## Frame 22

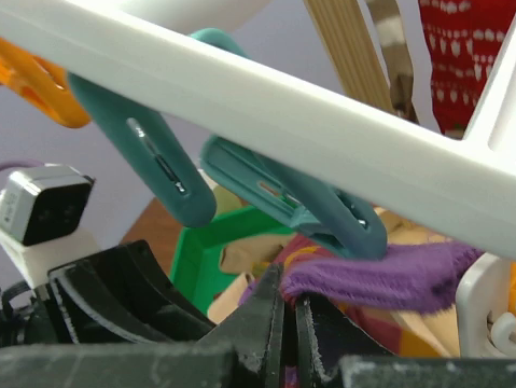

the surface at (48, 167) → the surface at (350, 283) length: 237 mm
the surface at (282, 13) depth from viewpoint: 686 mm
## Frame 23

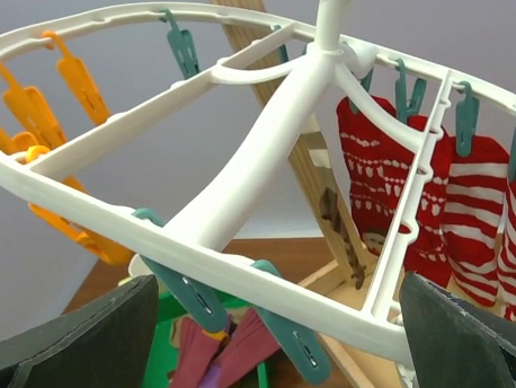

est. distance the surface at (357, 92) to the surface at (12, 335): 918 mm
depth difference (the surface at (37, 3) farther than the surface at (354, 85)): 475 mm
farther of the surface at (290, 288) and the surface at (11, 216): the surface at (11, 216)
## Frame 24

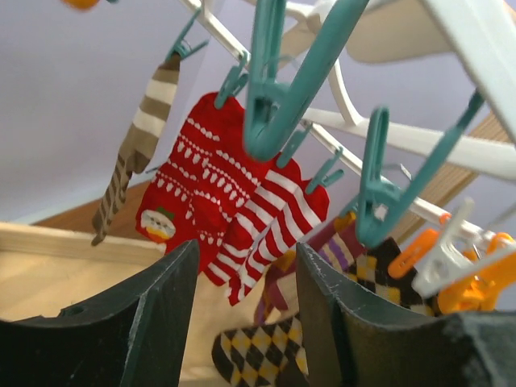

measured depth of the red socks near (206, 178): 465 mm
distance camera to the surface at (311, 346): 101 mm
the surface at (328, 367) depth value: 78 mm
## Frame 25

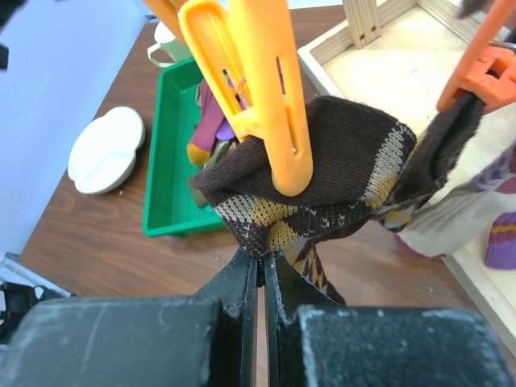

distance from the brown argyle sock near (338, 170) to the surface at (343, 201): 14 mm
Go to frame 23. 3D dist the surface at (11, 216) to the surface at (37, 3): 426 mm
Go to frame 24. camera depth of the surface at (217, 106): 430 mm
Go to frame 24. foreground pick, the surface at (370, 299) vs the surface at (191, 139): the surface at (370, 299)
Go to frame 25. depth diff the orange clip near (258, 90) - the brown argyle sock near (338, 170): -28 mm
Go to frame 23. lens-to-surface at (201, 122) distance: 831 mm
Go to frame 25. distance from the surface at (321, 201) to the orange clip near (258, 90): 48 mm
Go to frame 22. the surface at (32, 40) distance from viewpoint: 99 mm
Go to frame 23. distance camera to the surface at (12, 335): 908 mm
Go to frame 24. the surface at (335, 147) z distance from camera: 410 mm
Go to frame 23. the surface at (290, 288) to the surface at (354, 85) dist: 162 mm
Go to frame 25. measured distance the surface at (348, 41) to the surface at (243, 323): 606 mm
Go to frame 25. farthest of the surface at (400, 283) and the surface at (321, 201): the surface at (400, 283)
